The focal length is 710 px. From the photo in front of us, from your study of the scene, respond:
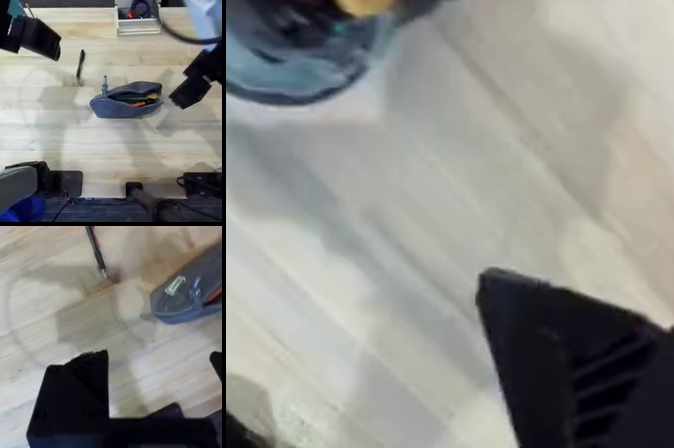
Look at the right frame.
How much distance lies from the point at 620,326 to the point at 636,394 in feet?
0.075

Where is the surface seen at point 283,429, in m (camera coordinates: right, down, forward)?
(-0.105, 0.131, 0.439)

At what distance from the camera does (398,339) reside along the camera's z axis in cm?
41.9

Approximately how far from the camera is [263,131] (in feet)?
1.177

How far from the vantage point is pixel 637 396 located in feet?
0.437

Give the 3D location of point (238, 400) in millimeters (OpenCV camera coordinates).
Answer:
(-131, 110, 426)

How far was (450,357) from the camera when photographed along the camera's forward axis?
16.85 inches

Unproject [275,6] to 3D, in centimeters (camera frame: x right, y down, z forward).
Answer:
(-7.4, -9.3, 29.8)

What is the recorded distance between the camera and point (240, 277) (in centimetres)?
39.2

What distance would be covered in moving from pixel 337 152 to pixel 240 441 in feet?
0.646

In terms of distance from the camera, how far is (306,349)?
416 mm

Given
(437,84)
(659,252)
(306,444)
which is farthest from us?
(306,444)

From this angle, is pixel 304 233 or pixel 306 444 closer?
pixel 304 233

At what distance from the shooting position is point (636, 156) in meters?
0.386

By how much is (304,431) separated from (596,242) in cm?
21.1

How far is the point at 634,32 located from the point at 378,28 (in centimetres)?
12.5

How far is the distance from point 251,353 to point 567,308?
0.295 meters

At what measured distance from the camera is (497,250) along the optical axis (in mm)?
401

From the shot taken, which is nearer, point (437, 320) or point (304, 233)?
point (304, 233)

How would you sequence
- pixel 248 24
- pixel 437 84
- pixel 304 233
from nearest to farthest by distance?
pixel 248 24 → pixel 437 84 → pixel 304 233

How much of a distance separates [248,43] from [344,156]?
0.341ft

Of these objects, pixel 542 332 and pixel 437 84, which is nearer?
pixel 542 332

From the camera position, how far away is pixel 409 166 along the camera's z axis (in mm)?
375
